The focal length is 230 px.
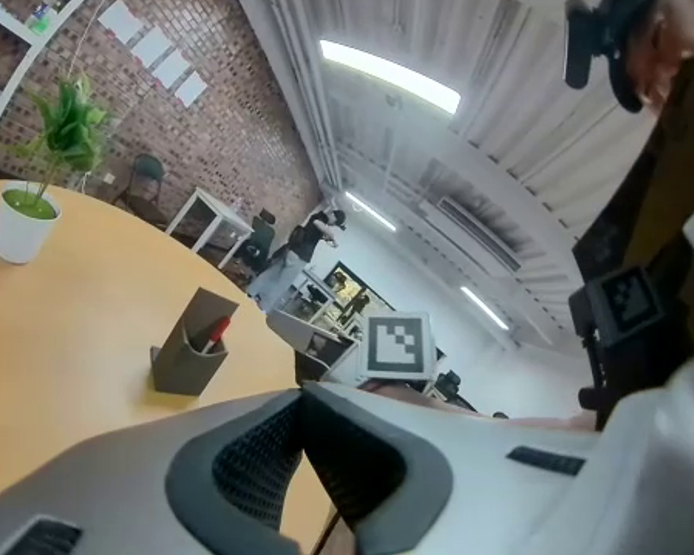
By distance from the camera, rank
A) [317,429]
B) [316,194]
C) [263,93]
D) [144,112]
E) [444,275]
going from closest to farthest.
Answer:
[317,429] < [144,112] < [263,93] < [444,275] < [316,194]

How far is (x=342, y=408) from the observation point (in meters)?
0.084

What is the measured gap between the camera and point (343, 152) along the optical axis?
350.8 cm

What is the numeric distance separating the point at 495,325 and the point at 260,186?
4.862m

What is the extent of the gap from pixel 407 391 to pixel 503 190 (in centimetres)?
256.4

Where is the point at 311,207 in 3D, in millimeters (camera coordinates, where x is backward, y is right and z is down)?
(-5146, -779, -1594)

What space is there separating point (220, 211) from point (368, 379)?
8.358 ft

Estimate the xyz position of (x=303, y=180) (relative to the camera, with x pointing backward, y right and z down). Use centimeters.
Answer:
(-421.9, -78.4, -187.9)

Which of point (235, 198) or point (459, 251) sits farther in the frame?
point (459, 251)

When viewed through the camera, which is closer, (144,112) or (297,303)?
(144,112)

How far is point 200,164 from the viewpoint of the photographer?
2052mm

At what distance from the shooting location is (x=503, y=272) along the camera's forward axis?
9.726ft

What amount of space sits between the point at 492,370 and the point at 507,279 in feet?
6.019

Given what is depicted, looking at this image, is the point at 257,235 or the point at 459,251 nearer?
the point at 257,235

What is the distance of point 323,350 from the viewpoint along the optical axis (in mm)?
241

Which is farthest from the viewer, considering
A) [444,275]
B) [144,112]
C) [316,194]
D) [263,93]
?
[316,194]

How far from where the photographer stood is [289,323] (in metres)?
0.259

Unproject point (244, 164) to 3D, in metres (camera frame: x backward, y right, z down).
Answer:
(-2.666, -1.286, -1.498)

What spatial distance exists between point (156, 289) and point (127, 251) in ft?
0.461

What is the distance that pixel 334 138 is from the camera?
3432 millimetres

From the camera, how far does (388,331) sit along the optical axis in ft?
0.755

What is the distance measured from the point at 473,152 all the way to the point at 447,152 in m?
0.256

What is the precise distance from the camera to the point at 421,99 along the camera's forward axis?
4.401ft
